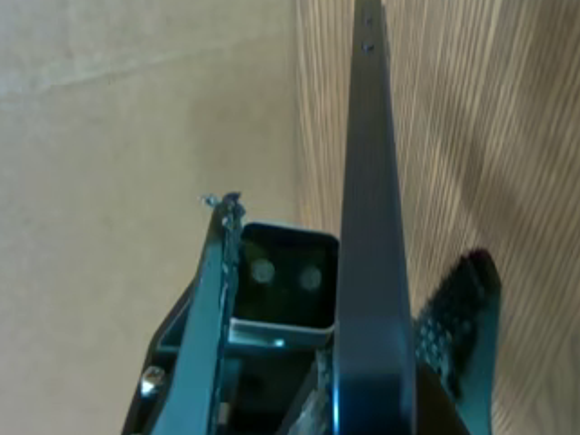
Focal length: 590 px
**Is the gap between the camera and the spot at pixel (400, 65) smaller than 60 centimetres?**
Yes.

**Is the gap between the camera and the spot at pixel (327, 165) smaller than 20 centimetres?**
No.

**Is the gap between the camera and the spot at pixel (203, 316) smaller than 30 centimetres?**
Yes.

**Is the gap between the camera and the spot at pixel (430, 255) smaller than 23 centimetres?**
No.

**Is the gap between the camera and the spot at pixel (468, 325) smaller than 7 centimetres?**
No.

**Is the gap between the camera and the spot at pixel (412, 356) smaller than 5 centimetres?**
No.

